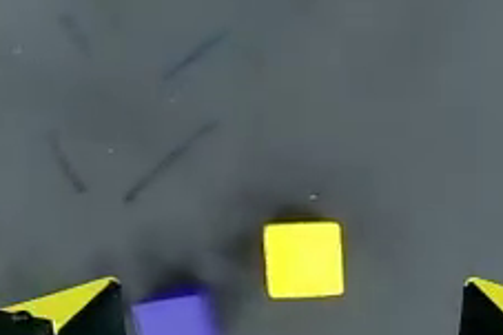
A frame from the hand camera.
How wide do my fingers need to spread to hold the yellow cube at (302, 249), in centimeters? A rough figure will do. around 3 cm
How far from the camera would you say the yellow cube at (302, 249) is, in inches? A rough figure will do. around 7 in
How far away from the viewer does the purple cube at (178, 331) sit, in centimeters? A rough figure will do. around 18 cm
